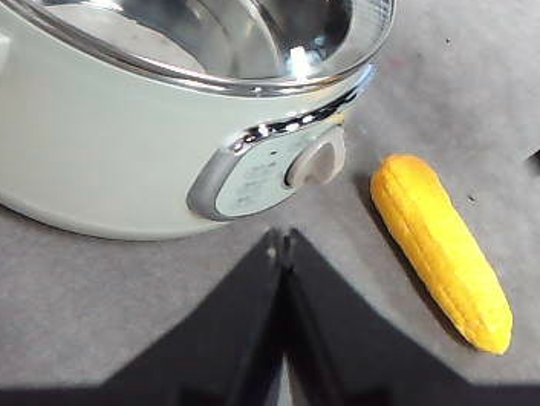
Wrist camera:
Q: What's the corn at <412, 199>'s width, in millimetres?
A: About 43 millimetres.
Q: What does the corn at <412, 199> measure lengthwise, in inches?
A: About 5.4 inches.
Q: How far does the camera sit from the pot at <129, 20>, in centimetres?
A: About 45.4 centimetres.
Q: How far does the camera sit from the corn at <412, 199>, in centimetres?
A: About 44.7 centimetres.
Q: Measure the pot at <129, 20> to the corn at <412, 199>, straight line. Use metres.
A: About 0.218 metres.
